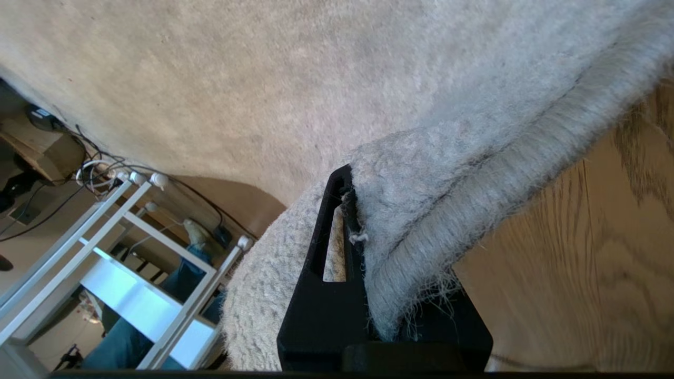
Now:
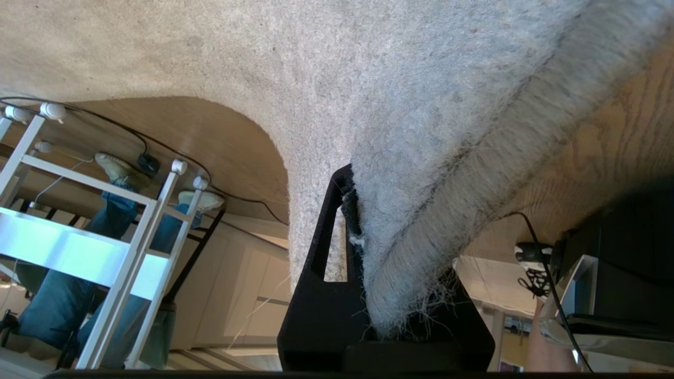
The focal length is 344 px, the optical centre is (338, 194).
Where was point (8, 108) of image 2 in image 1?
[133, 173]
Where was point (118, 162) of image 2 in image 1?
[200, 229]
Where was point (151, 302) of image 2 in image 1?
[187, 368]
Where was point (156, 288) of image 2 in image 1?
[195, 356]
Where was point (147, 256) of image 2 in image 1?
[194, 321]
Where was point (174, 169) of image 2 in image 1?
[239, 244]
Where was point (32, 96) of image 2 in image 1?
[148, 166]
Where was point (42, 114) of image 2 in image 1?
[151, 181]
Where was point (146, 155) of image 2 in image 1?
[221, 227]
